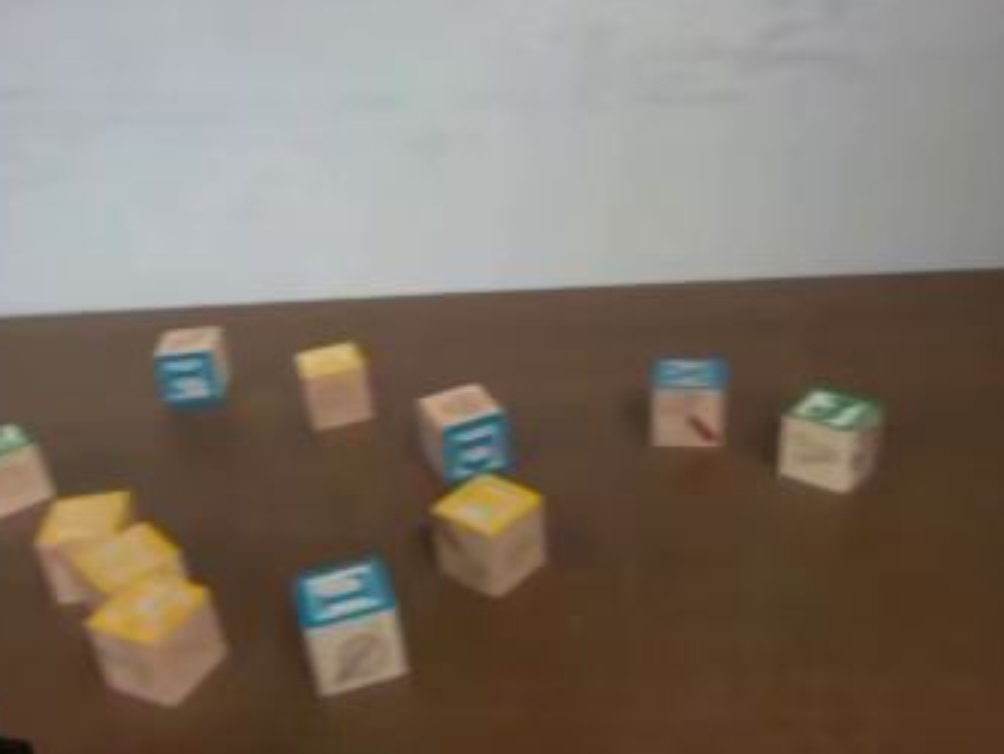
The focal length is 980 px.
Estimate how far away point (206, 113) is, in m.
0.589
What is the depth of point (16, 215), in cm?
63.3
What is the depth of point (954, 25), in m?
0.535
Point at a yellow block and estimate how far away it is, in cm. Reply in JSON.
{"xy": [486, 502], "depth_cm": 37.4}
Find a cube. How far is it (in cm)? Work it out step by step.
Pixel: (348, 604)
Edge pixels: (337, 569), (364, 686)
Apparent span = √((364 - 337)² + (686 - 569)²) = 120 px
Real span ≈ 4.2 cm
Distance = focal length · real span / apparent span = 980 · 4.2 / 120 = 34.3 cm
